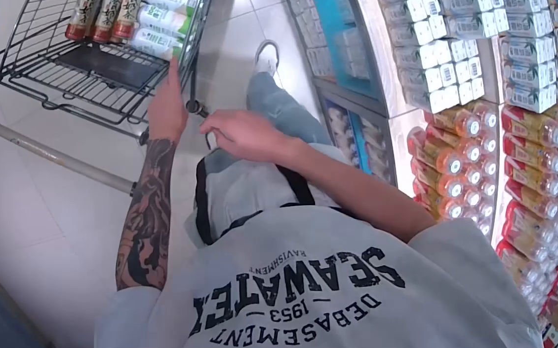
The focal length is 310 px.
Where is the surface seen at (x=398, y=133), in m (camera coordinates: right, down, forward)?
(0.327, -0.103, 0.774)

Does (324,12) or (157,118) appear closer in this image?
(157,118)

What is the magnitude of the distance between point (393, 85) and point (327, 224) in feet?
1.587

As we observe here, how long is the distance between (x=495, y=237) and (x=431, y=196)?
31.4 centimetres

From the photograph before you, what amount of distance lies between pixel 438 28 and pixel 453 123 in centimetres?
22.6

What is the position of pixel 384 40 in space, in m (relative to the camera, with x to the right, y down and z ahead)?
(0.275, -0.321, 0.675)

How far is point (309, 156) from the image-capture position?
1.547 feet

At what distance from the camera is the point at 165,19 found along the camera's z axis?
0.810 meters

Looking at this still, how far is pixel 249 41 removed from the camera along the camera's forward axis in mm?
1397

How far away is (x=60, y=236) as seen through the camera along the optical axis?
4.995 ft

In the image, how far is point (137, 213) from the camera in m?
0.409

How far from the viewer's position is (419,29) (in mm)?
556

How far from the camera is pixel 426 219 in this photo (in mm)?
432

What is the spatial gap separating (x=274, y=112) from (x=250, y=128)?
35.2 cm

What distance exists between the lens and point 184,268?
39.4 centimetres

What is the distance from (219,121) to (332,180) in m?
0.221

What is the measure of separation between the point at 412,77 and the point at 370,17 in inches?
6.97

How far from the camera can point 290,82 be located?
151.3cm

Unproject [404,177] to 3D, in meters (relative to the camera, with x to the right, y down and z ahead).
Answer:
(0.363, 0.014, 0.826)
